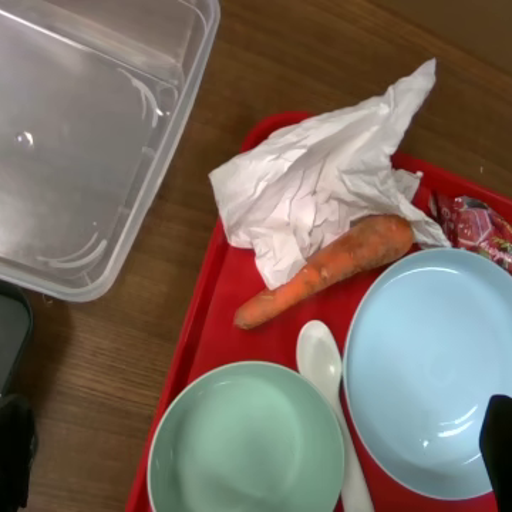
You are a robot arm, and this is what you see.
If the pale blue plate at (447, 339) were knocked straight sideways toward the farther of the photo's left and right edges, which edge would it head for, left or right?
left
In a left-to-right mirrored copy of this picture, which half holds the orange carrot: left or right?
left
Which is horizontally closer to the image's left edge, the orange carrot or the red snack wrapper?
the orange carrot
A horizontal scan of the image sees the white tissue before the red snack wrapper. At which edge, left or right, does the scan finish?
right
